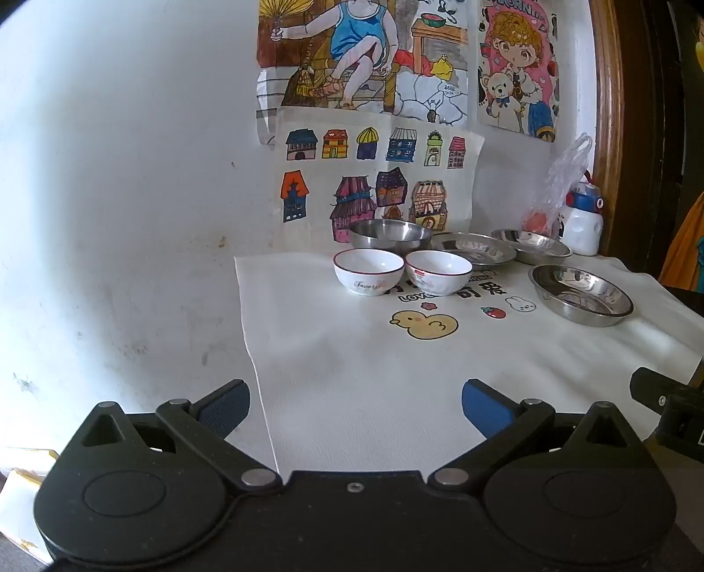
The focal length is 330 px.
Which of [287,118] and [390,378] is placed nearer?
[390,378]

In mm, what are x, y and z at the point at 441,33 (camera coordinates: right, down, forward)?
(155, -482, 428)

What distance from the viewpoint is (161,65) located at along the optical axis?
32.3 cm

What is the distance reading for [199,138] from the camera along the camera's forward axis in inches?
15.82

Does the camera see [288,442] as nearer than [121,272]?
Yes

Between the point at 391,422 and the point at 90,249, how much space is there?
0.52m

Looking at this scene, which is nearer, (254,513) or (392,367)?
(254,513)

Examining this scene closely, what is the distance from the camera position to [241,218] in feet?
1.58

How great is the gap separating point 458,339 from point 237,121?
1.376ft

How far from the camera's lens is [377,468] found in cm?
19.1

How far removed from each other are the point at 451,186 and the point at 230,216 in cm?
39.8

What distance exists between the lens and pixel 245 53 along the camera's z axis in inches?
14.25

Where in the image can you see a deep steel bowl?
(390, 234)

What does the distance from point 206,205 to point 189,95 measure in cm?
17.6

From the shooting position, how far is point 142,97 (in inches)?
13.25

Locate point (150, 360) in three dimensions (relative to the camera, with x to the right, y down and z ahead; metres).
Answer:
(-0.379, 0.107, 0.523)

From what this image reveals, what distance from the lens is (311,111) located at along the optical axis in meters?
0.44

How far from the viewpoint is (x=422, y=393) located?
0.26 metres
